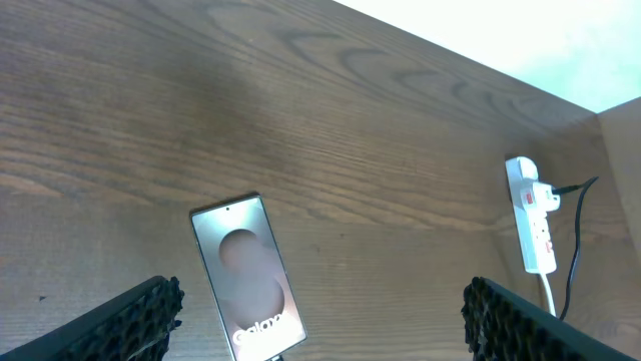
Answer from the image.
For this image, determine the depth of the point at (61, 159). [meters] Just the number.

0.295

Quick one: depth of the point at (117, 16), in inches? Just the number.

13.9

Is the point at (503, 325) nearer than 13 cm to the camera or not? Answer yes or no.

yes

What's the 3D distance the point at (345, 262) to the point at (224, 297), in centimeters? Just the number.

14.8

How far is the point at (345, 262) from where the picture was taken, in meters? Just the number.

0.400

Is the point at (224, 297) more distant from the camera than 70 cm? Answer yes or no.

no

